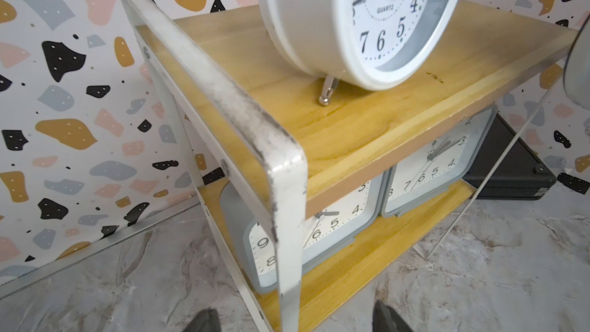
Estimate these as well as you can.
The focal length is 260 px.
**Which way should I jog the tool to line it up with the clock at (425, 173), left or right?**
right

